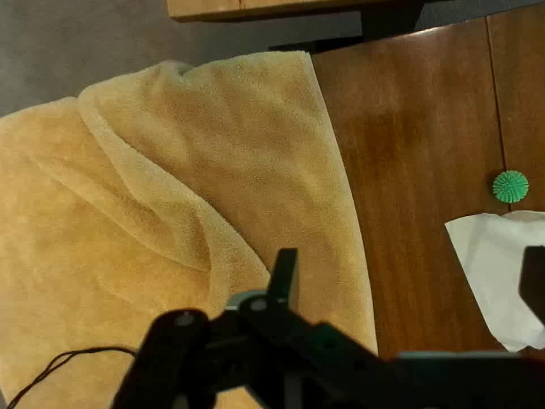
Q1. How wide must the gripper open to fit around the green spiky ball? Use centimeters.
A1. roughly 3.9 centimeters

